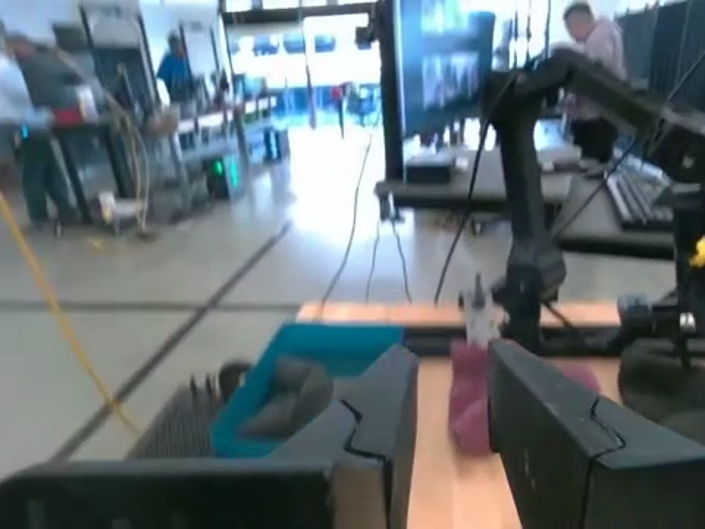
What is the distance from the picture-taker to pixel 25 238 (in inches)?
173.99

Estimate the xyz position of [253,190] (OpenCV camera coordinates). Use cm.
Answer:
(-110.2, -83.9, 553.8)

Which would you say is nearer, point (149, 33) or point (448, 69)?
point (448, 69)

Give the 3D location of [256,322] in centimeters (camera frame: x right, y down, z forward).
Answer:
(-51.7, 31.8, 266.7)

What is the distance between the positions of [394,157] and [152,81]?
4475mm

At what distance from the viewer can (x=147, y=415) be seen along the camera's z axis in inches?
79.83

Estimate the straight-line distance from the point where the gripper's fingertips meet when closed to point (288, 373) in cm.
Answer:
55.6

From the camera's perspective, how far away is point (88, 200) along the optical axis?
14.861 feet

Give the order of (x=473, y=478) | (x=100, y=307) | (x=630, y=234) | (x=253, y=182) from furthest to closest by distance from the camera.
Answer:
1. (x=253, y=182)
2. (x=100, y=307)
3. (x=630, y=234)
4. (x=473, y=478)

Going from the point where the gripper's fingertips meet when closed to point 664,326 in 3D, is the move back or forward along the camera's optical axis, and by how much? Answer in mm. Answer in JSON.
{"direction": "forward", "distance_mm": 394}

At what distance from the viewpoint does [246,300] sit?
2.935 meters

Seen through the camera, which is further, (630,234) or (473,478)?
(630,234)

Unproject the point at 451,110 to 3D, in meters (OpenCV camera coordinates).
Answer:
(0.270, -0.416, 1.268)

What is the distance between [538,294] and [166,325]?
96.67 inches

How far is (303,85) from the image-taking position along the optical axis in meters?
5.183

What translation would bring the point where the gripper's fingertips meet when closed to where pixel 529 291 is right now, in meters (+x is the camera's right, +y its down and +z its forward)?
(0.232, 0.019, 0.549)

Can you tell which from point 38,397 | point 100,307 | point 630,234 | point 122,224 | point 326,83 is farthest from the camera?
point 326,83

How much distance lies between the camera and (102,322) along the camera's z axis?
9.328 feet

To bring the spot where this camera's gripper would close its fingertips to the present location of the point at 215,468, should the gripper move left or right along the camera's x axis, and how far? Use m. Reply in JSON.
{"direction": "left", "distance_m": 0.032}

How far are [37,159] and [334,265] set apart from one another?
2870mm

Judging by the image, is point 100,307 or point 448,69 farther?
point 100,307

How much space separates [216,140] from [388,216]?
14.498 feet

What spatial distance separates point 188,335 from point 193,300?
1.445 ft

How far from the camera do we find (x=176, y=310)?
2.893 meters

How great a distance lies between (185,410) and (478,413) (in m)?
0.715

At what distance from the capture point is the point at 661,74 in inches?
158.97

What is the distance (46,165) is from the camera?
4356mm
